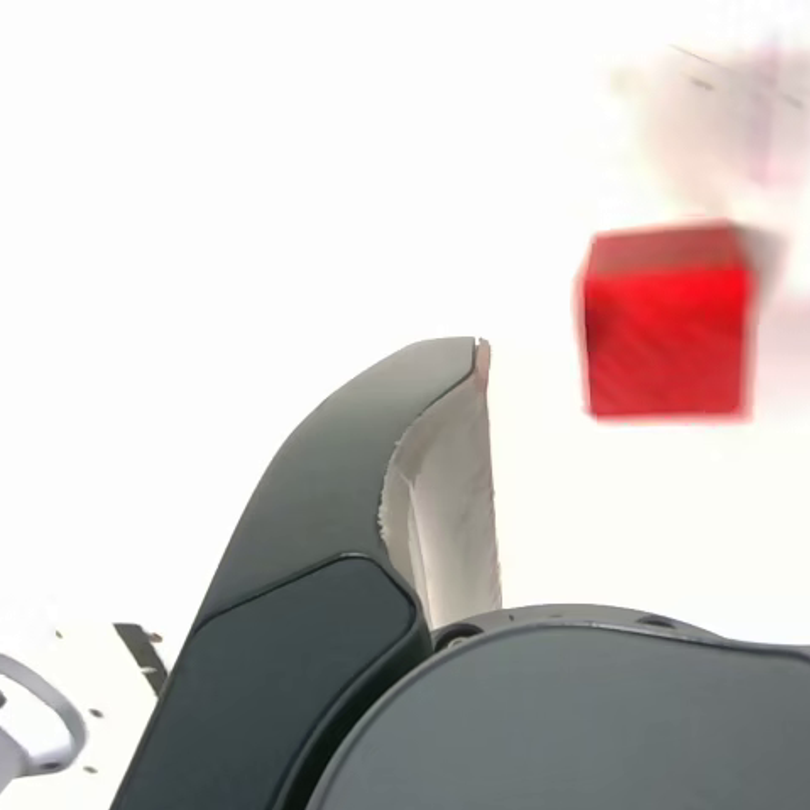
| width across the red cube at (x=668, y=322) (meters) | 0.04 |
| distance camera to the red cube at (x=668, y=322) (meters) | 0.16 |
